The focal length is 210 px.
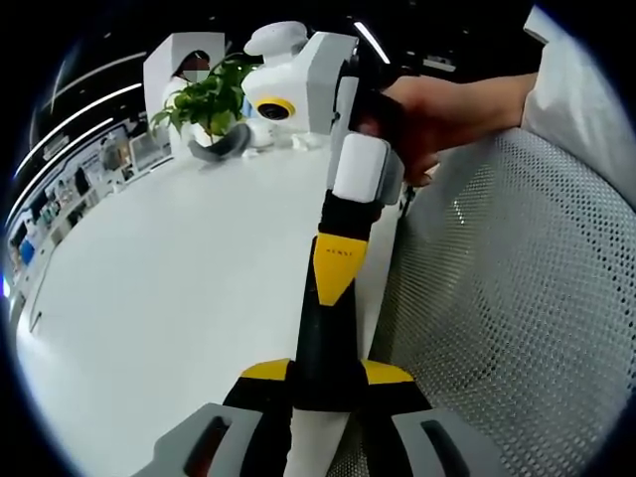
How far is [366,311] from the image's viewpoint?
152 mm

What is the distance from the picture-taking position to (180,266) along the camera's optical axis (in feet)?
0.615

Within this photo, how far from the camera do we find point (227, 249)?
0.674 feet

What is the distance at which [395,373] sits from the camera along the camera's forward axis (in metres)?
0.084

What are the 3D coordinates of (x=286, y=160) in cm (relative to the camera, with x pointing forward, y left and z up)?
(41.4, 9.3, 20.6)

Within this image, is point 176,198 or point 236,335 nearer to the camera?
point 236,335

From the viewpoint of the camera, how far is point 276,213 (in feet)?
0.835

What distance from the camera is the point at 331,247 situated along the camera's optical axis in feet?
0.341

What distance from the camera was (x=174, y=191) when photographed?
0.353m

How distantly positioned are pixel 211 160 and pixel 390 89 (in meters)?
0.485

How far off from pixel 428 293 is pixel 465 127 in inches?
4.87

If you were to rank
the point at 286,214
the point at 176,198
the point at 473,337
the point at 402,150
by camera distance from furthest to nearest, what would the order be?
the point at 176,198, the point at 286,214, the point at 402,150, the point at 473,337

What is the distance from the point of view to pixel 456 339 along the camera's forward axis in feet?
0.338

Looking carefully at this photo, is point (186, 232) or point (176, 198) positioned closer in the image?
point (186, 232)

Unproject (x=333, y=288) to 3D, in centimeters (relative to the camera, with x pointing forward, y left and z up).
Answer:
(11.5, -0.2, -1.8)

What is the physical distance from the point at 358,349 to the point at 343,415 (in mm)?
47

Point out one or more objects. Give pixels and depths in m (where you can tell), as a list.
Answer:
- table (179, 288): 0.165 m
- remote (320, 337): 0.115 m
- potted plant (209, 98): 0.372 m
- yellow ring (278, 100)

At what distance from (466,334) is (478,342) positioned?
0.011 meters
